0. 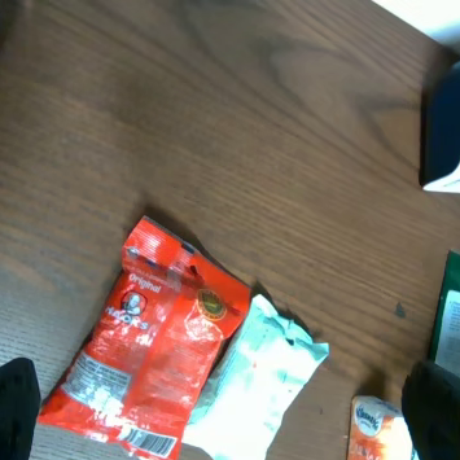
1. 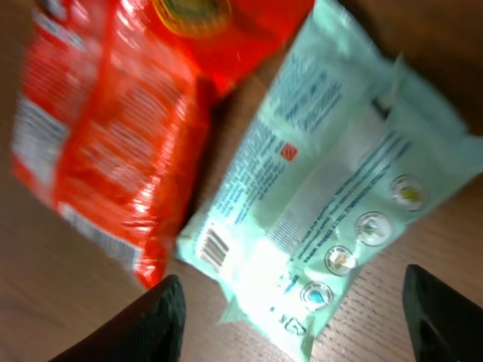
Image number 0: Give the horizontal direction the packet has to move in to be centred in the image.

right

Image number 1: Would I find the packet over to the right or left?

left

